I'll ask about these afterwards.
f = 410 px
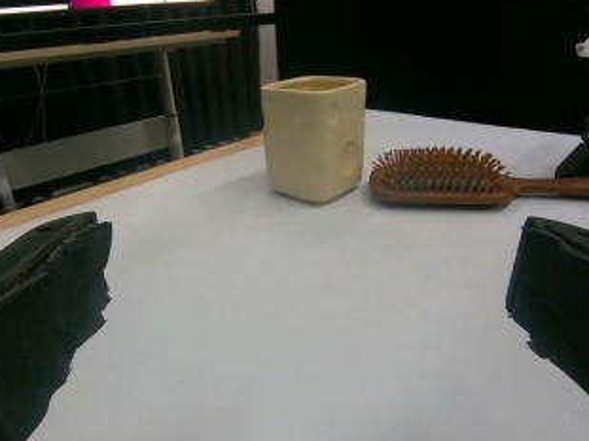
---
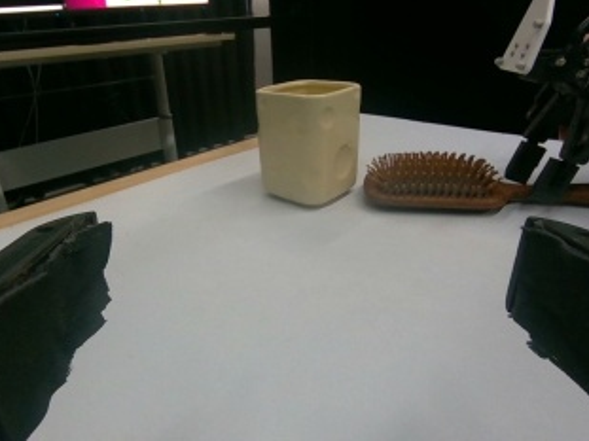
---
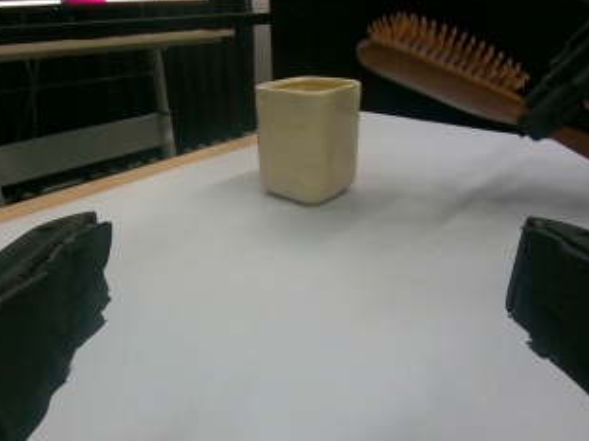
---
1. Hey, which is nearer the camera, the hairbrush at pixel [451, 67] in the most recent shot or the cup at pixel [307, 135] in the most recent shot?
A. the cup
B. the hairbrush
B
